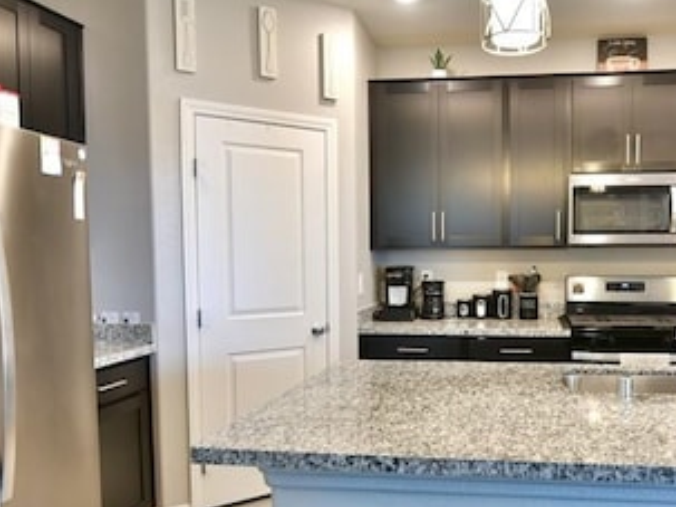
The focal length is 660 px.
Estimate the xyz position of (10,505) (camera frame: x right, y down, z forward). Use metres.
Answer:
(-0.99, 0.78, 2.18)

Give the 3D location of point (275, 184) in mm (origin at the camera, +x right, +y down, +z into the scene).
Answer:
(-307, -359, 3638)

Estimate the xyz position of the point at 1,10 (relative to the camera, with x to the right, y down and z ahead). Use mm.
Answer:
(-1312, -960, 2968)

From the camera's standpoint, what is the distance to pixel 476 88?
4.05 meters

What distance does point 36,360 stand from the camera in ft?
7.62

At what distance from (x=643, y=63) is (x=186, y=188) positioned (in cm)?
276

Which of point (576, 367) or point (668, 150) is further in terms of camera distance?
point (668, 150)

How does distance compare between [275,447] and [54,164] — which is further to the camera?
[54,164]

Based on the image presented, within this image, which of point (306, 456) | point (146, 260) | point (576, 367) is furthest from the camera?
point (146, 260)

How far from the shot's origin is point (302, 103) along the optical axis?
372 centimetres

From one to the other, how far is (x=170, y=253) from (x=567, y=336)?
85.0 inches

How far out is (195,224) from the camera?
135 inches

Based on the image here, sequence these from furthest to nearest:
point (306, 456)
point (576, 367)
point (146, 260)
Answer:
point (146, 260) > point (576, 367) > point (306, 456)

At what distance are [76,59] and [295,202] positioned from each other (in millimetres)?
1199

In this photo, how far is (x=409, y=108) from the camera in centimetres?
417

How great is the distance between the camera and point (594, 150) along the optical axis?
3841mm

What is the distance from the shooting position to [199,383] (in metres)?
3.44

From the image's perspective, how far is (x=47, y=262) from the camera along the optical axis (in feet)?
7.85

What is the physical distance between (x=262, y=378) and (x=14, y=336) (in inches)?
61.6

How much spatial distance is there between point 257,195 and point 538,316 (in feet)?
6.20

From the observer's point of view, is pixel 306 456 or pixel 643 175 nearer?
pixel 306 456

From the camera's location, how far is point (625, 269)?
13.2 feet

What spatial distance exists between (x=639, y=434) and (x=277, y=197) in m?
2.53
